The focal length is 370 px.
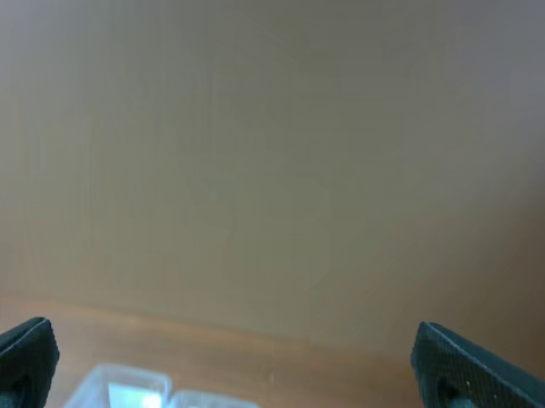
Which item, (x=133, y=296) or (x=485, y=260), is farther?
(x=133, y=296)

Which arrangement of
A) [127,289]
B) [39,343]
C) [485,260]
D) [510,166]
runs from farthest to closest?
[127,289] > [485,260] > [510,166] > [39,343]

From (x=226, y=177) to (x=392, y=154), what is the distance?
275 mm

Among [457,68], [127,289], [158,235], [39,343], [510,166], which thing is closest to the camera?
[39,343]

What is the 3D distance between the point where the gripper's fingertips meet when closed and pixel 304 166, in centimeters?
54.2

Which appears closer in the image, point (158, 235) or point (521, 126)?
point (521, 126)

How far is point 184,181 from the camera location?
26.06 inches

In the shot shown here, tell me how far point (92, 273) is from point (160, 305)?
0.547ft

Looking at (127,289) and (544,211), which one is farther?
(127,289)

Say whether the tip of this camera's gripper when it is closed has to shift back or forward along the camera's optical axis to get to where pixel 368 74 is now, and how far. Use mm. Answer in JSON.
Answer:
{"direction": "forward", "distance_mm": 467}

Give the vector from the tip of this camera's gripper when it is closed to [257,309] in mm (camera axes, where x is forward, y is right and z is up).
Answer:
(654, -22, -181)

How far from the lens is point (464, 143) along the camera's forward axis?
1.910ft

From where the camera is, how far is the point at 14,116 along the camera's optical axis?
2.156 ft

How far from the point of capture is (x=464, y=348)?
81mm

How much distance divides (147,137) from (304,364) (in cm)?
52.8

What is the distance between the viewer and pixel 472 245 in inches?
25.24

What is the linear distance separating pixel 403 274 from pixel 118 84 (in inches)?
23.65

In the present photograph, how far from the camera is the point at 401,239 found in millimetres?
652

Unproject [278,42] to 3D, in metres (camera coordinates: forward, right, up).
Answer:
(0.560, 0.008, 0.245)

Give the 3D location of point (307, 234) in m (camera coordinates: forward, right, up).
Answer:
(0.668, 0.060, -0.054)

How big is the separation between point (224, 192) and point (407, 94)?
1.087 ft

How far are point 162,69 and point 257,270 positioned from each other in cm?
40.0

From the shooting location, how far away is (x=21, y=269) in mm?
796

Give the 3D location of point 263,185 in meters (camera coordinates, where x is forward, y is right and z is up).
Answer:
(0.645, -0.016, 0.033)

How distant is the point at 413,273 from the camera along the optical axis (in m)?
0.673

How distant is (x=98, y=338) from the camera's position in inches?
29.15

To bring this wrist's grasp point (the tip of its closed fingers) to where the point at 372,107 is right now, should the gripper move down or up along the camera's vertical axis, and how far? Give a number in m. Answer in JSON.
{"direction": "up", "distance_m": 0.182}
